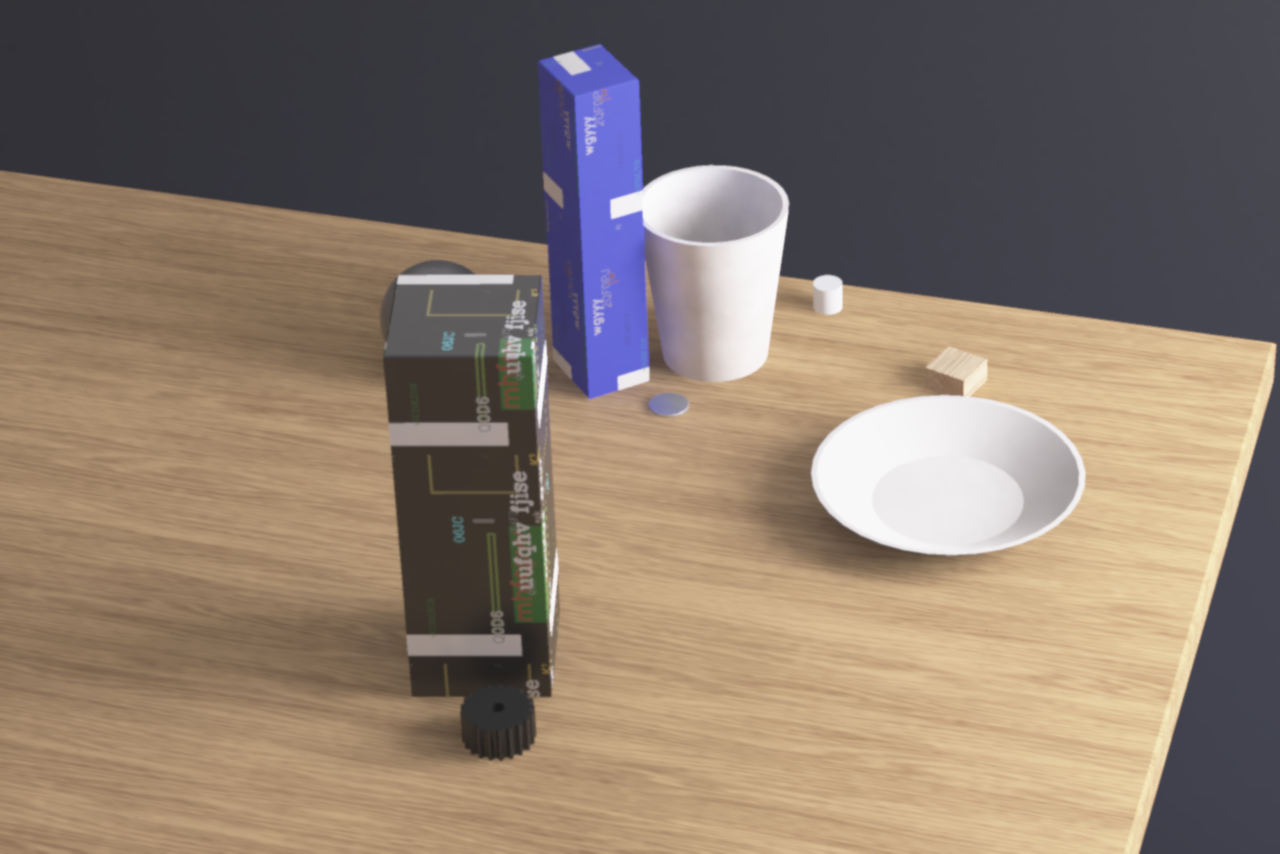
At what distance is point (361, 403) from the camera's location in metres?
2.100

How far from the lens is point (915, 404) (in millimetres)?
2046

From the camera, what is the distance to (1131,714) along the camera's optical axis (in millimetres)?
1853

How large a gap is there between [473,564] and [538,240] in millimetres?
867

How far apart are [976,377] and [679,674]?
0.993ft

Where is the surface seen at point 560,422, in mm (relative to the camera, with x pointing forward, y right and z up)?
(2079, -45, 3)

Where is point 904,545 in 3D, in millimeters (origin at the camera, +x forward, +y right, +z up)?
(1940, 139, -62)

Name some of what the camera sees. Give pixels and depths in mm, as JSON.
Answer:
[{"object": "block", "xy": [956, 373], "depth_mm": 2081}, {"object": "cap", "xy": [827, 295], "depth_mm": 2153}]

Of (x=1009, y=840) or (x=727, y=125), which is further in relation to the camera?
(x=727, y=125)

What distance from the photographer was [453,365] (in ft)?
5.783

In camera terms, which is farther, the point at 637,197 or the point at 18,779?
the point at 637,197

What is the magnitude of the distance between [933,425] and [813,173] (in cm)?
56.0

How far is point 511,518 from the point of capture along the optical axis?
1813mm

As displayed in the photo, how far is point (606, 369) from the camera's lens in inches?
82.28

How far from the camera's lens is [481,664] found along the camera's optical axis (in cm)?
186.7

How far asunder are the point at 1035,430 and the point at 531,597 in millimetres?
338

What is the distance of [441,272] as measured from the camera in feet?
6.849

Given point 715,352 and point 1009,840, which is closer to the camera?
point 1009,840
